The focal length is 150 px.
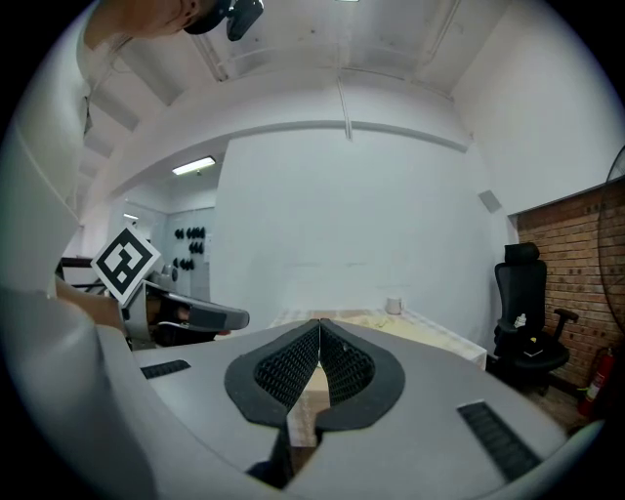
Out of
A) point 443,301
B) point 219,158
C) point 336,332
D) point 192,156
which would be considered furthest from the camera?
point 219,158

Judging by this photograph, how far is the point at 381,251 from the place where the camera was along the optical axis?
35.03 inches

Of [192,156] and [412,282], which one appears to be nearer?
[412,282]

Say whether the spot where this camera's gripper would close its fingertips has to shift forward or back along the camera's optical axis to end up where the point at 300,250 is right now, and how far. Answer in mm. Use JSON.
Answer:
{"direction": "forward", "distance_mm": 799}

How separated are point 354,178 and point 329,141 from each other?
369 millimetres

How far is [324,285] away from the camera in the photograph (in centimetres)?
88.2

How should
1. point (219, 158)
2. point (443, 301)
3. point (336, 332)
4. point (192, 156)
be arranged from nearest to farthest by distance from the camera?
point (336, 332) → point (443, 301) → point (192, 156) → point (219, 158)

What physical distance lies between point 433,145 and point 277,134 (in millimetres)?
1343

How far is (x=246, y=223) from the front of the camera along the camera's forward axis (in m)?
0.933

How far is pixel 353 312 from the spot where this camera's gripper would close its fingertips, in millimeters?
793

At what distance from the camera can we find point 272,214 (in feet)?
3.055

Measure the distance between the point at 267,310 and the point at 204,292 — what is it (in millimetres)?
2914

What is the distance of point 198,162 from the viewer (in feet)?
6.761

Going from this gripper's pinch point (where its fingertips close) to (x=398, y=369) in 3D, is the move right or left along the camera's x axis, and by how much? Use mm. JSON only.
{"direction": "right", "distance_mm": 39}

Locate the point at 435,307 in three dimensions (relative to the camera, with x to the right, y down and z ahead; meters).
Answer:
(0.816, 0.409, 0.843)

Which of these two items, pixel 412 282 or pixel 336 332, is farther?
pixel 412 282

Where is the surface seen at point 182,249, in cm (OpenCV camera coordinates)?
(-328.1, 1.1, 279.9)

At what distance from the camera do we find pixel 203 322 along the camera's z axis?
118 mm

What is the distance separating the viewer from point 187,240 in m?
2.804

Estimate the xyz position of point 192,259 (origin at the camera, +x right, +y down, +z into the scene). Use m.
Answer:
(-2.875, 0.234, 2.769)

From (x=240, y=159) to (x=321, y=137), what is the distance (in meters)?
0.656

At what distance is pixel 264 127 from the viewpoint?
0.959 meters

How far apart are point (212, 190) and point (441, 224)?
3892 millimetres

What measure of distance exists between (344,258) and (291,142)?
3.128ft

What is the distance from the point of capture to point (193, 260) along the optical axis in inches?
108.93

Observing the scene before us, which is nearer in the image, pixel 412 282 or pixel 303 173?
pixel 412 282

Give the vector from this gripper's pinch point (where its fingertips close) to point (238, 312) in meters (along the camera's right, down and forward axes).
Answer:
(-0.090, 0.023, 0.051)
